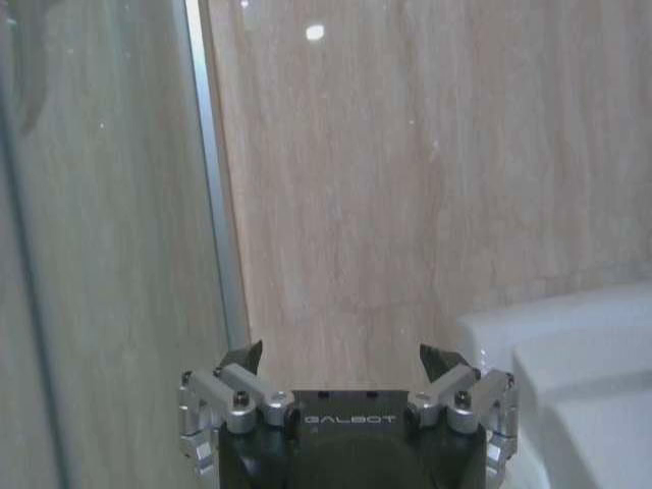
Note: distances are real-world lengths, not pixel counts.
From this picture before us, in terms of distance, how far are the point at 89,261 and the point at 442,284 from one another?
0.656 meters

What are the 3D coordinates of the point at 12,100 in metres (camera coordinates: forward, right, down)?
(0.588, -0.572, -0.207)

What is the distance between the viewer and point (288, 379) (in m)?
0.633

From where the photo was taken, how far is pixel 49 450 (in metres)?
0.635

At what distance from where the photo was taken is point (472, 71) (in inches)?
22.94

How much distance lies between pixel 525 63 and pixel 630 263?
31.9cm

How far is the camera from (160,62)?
0.578 metres

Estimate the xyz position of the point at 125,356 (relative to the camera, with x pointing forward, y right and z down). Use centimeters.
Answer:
(61.9, -38.7, 14.7)

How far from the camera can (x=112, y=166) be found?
597mm

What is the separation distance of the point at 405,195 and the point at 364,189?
76 mm

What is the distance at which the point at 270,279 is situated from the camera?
0.621 m

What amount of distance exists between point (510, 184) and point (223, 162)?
50.9cm

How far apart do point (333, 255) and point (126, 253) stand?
38.3 centimetres

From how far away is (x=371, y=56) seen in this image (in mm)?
606

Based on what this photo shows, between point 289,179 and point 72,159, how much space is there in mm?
398

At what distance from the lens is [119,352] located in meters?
0.619

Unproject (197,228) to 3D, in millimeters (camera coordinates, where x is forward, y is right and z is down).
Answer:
(593, -240, -32)

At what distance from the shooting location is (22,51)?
22.94 inches
